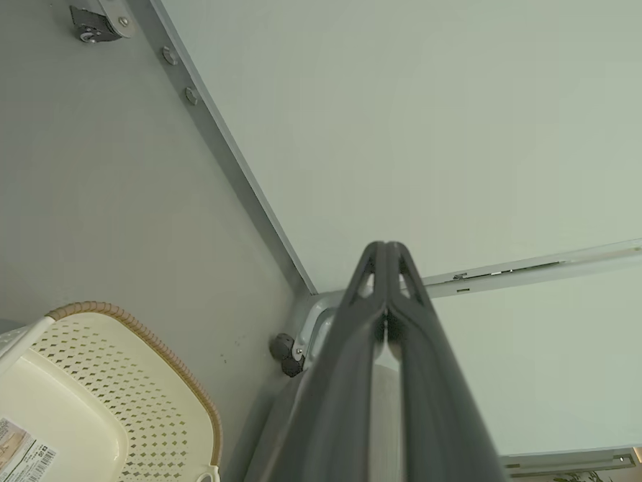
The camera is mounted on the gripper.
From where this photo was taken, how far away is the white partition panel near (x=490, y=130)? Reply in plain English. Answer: In this image, the depth of the white partition panel near (x=490, y=130) is roughly 64.8 centimeters.
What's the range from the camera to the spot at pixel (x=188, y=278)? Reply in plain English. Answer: In this image, the depth of the spot at pixel (x=188, y=278) is roughly 71.4 centimeters.
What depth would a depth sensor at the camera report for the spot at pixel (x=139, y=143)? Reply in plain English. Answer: The camera's distance to the spot at pixel (x=139, y=143) comes out to 67.1 centimeters.
